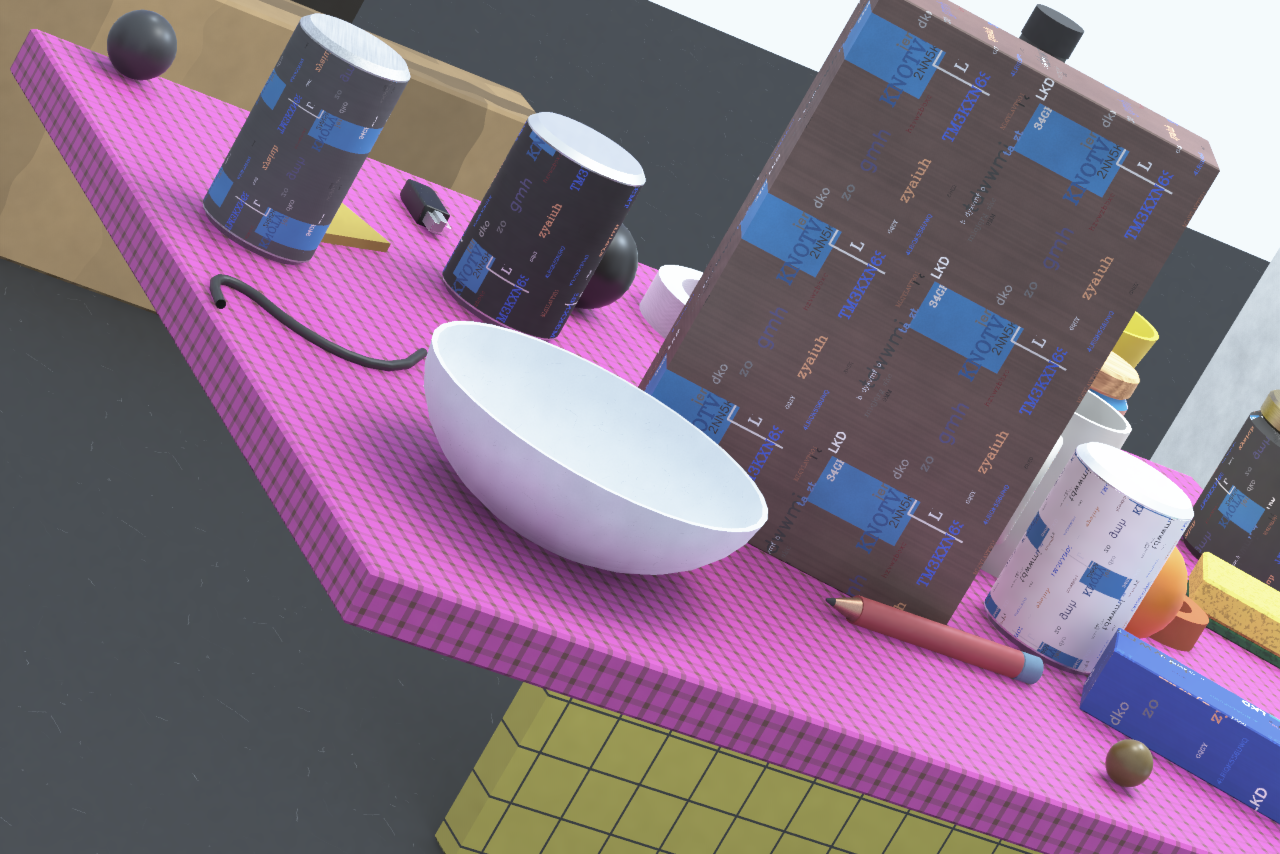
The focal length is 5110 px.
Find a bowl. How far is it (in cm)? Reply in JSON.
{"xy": [591, 443], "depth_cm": 263.9}
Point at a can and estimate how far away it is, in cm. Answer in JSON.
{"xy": [543, 226], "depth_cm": 280.5}
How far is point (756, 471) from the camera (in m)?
2.698
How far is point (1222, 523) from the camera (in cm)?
314.0
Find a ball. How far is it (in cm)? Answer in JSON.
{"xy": [1129, 763], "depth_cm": 265.4}
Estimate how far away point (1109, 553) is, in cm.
277.1
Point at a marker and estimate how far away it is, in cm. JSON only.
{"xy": [939, 638], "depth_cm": 269.9}
